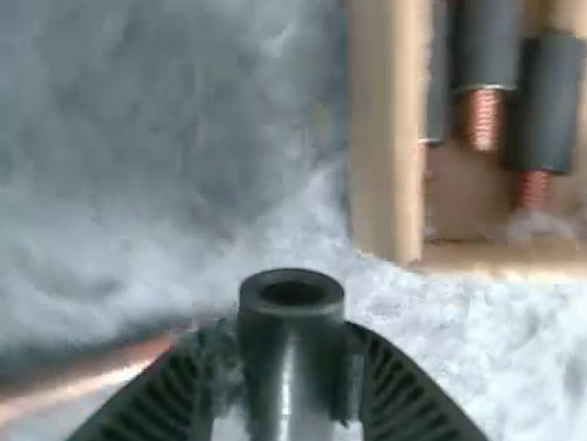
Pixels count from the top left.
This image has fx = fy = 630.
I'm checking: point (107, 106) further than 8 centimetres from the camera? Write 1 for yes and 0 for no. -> 1
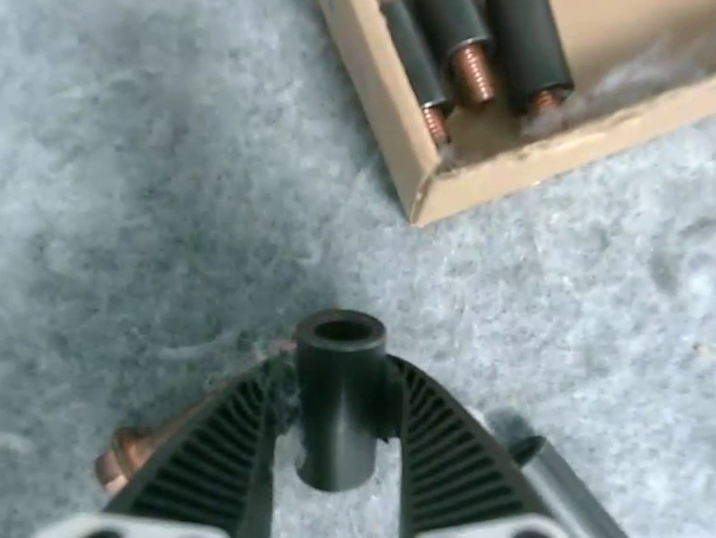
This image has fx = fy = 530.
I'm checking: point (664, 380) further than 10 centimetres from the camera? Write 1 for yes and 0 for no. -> 1
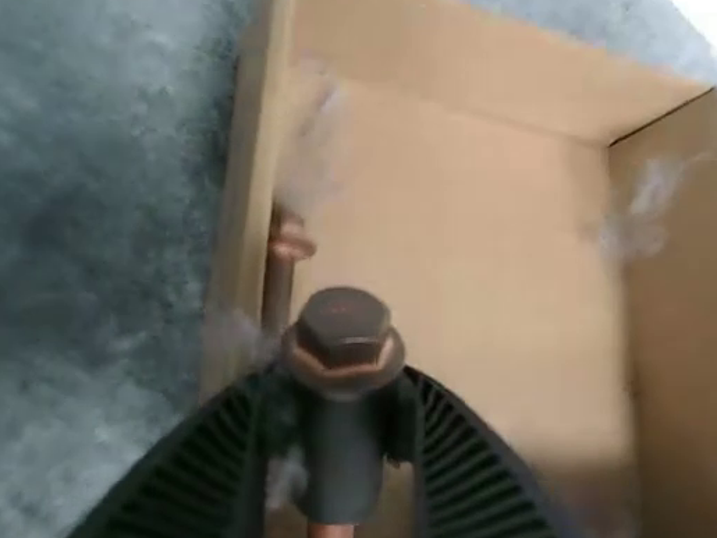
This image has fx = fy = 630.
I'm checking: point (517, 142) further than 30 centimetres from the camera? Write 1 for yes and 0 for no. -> 0
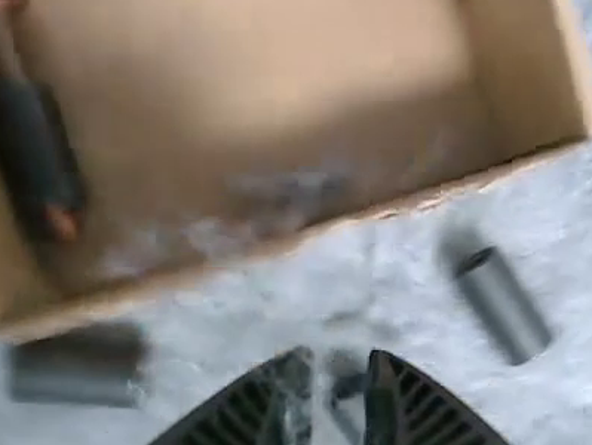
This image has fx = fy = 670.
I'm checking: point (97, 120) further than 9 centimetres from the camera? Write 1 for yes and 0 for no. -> 1
